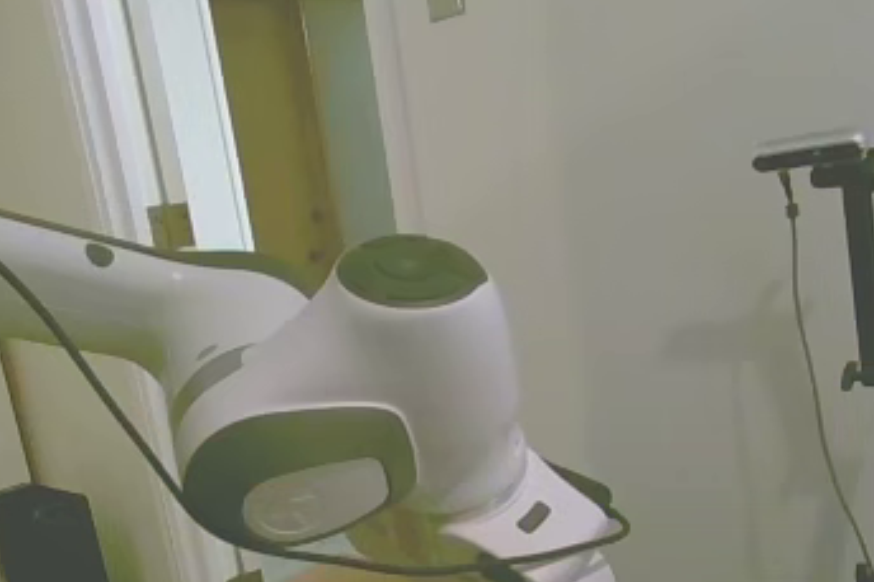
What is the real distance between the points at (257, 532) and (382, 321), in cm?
11.9
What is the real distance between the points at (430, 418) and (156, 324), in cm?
16.4
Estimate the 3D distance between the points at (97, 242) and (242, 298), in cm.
7.6
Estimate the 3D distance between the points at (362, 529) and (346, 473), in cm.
19.0
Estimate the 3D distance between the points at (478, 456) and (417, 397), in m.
0.056
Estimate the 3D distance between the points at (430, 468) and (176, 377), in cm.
13.6
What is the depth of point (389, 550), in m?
0.646
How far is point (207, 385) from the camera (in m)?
0.478
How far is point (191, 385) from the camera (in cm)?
48.6
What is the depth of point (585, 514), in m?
0.550
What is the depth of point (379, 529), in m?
0.638
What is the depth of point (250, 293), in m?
0.527
